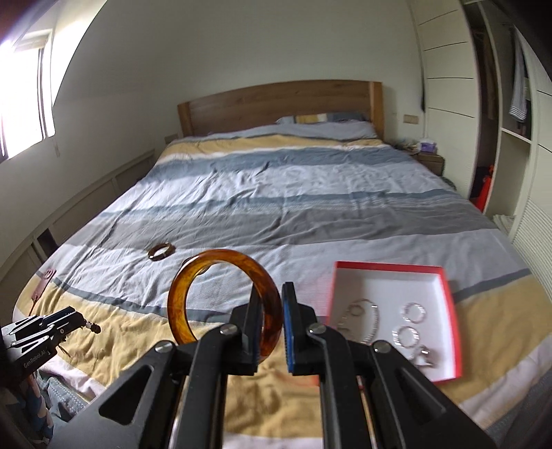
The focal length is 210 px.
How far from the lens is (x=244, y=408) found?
197 millimetres

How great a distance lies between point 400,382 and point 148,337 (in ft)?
1.236

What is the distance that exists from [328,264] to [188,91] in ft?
6.671

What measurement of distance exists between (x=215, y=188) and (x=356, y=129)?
3.806ft

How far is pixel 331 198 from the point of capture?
2.084 ft

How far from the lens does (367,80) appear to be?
1.359 meters

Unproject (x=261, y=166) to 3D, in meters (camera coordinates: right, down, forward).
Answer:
(-0.057, -0.317, 0.988)

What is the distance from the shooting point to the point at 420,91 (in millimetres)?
1288

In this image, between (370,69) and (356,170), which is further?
(370,69)

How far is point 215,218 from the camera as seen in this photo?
60.1 cm

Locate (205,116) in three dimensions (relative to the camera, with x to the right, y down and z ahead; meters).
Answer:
(-0.625, -1.064, 1.669)

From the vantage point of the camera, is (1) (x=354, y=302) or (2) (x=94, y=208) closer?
(1) (x=354, y=302)

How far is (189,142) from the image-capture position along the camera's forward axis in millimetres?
1463

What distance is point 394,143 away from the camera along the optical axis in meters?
1.597

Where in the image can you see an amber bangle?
(224, 298)

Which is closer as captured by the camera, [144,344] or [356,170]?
[144,344]

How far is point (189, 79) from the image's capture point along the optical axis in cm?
149.5

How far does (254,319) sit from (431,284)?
37.3 centimetres
